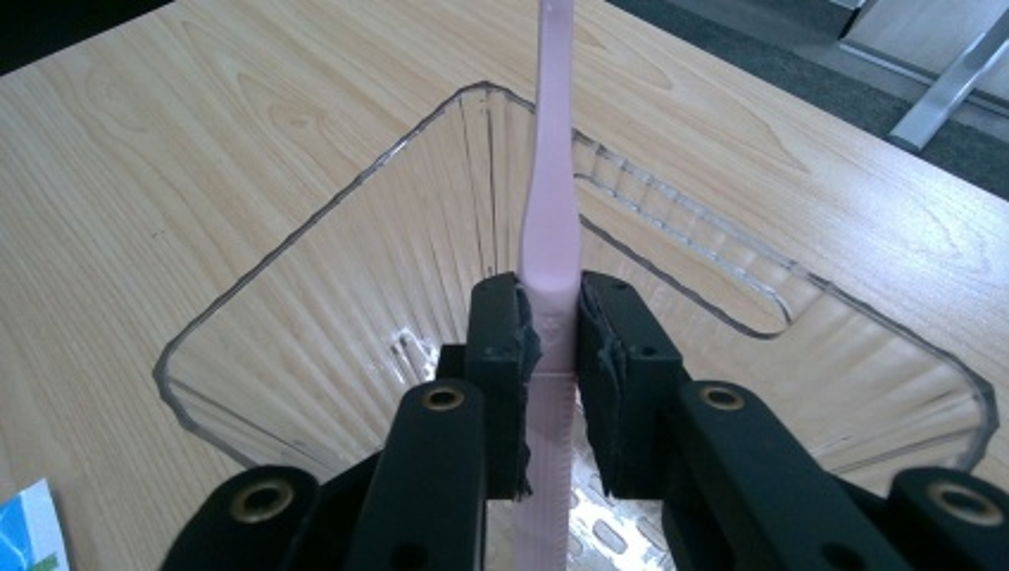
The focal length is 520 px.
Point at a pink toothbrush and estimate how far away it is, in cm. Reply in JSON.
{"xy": [550, 229], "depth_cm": 9.0}
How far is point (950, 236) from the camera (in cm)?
23.1
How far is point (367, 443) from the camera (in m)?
0.19
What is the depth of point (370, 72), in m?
0.30
